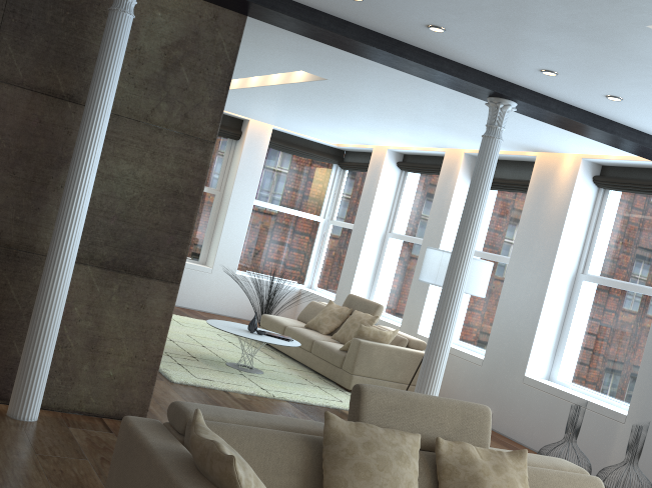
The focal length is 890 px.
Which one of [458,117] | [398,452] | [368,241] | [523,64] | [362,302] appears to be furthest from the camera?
[368,241]

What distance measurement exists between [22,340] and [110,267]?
736mm

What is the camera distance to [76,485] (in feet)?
14.8

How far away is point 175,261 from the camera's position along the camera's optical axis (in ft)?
19.9

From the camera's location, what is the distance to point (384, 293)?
12626 millimetres

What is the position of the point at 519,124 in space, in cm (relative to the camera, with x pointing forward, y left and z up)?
(824, -176, 109)

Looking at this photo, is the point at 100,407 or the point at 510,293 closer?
the point at 100,407

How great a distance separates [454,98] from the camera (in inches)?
305

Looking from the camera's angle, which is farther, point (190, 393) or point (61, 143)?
point (190, 393)

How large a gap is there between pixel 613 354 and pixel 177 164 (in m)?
5.02

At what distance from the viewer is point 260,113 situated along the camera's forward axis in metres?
12.2

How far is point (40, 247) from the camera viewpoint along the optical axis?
5625 millimetres

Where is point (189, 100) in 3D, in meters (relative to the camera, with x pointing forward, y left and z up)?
(5.96, 0.92, 0.97)

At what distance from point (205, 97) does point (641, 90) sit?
2868 millimetres

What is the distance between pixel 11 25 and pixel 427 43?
2696mm

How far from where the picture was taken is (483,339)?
10555 mm

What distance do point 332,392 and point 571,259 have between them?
2.86 metres

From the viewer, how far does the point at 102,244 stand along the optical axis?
5.81 m

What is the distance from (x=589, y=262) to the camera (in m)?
9.41

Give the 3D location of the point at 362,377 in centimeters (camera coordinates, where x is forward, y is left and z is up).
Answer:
(953, -38, -143)

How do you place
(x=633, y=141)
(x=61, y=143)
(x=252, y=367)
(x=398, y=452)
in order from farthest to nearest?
(x=252, y=367)
(x=633, y=141)
(x=61, y=143)
(x=398, y=452)

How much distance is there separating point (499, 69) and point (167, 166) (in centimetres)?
240

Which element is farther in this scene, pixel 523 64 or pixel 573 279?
pixel 573 279
